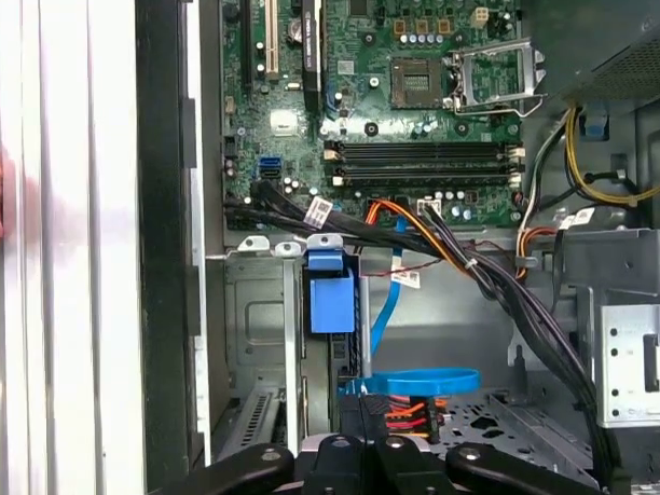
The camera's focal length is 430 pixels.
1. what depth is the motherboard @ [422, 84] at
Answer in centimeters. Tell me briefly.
About 35.0 centimetres from the camera.
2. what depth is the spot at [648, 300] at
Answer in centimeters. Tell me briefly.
About 21.9 centimetres from the camera.
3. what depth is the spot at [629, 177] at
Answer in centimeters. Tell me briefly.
About 36.4 centimetres from the camera.
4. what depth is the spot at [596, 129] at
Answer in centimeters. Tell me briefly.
About 36.4 centimetres from the camera.
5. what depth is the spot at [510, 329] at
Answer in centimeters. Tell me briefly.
About 36.7 centimetres from the camera.
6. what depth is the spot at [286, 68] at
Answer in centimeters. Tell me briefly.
About 34.4 centimetres from the camera.
